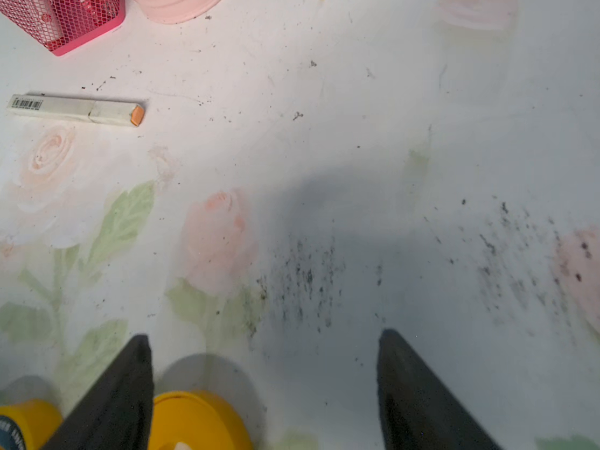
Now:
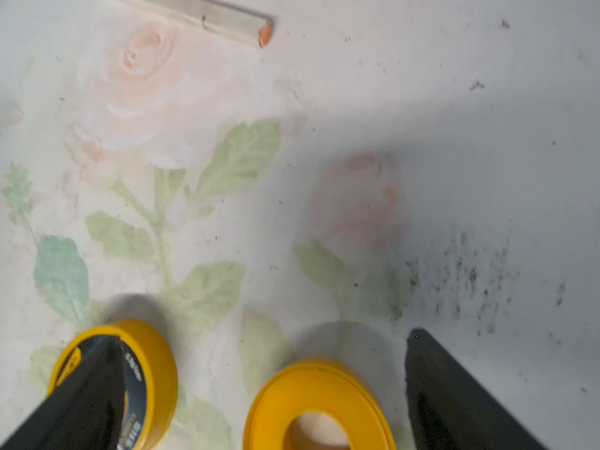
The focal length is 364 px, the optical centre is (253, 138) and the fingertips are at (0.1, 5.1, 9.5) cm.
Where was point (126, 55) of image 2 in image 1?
[34, 159]
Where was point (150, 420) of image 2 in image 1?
out of view
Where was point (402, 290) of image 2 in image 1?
[255, 307]
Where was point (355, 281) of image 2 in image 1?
[217, 309]
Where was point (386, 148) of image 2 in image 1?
[235, 184]
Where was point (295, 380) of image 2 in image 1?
[156, 414]
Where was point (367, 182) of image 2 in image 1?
[221, 217]
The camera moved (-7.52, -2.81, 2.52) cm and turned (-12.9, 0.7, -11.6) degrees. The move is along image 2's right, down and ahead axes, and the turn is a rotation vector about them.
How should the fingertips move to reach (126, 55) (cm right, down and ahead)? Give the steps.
In image 1: (34, 159)
Lens distortion: small
Without the rotation = (34, 159) rotated by (12.9, -0.7, 11.6) degrees = (31, 30)
Parallax in x = 31 − 126 = -95 px
Pixels from centre = 31 − 253 = -222 px
Depth = (focal length × move right − pixels from centre × move ahead) ÷ parallax = (364 × (-7.52) − (-222) × 2.52) ÷ (-95) = (-2737.28 − (-559.44)) ÷ (-95) = -2177.84 ÷ (-95) = 22.9 cm
Right of the camera ≈ -8.1 cm
Down from the camera ≈ -4.9 cm
From the fingertips = (right, down, depth) − fingertips = (-8.1, -4.9, 22.9) − (0.1, 5.1, 9.5) = (-8.2, -10.0, 13.4) cm
Between the fingers? no
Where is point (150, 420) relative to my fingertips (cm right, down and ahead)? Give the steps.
In image 1: out of view, so can't triangulate
Depth by eye ≈ 14.8 cm
Right of the camera ≈ -4.2 cm
Down from the camera ≈ 10.7 cm
From the fingertips = (right, down, depth) − fingertips = (-4.2, 10.7, 14.8) − (0.1, 5.1, 9.5) = (-4.3, 5.6, 5.3) cm
Between the fingers? no
